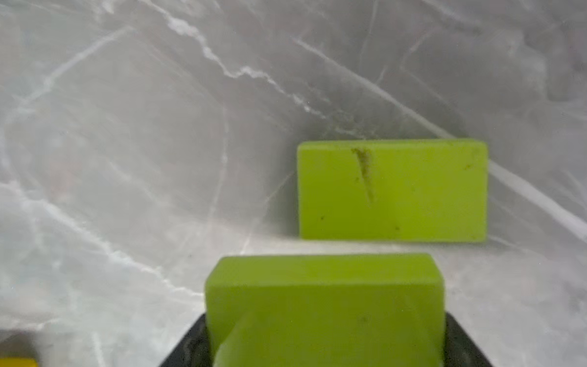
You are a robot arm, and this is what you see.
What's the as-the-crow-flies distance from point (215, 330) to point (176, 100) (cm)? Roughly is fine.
8 centimetres
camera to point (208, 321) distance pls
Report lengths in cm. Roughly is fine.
9 centimetres
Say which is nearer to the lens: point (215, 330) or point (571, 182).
Point (215, 330)
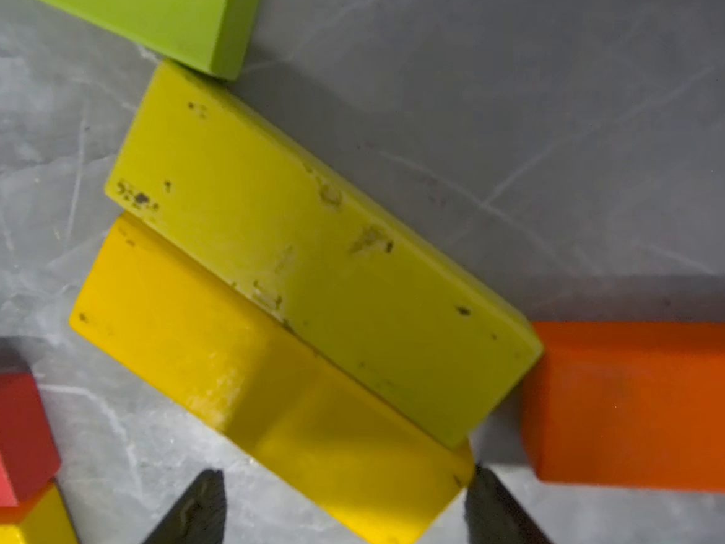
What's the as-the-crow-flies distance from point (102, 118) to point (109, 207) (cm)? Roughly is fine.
2 centimetres
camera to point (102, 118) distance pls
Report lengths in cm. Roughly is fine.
9 centimetres
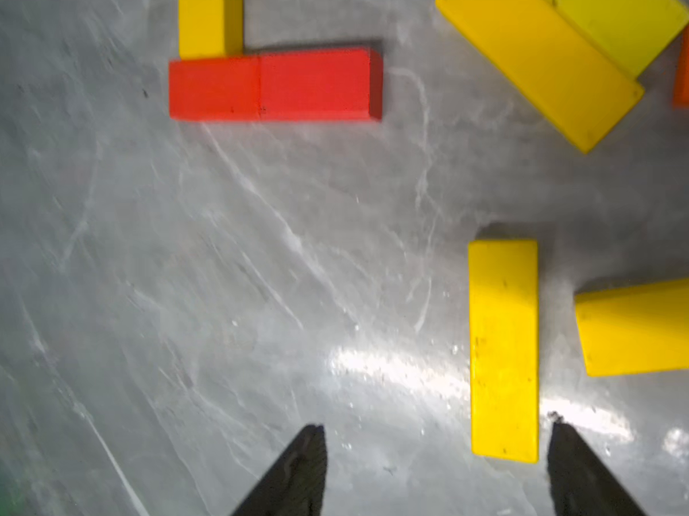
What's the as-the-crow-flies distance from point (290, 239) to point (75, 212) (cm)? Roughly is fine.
17 centimetres
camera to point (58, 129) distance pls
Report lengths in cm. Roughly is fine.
29 centimetres
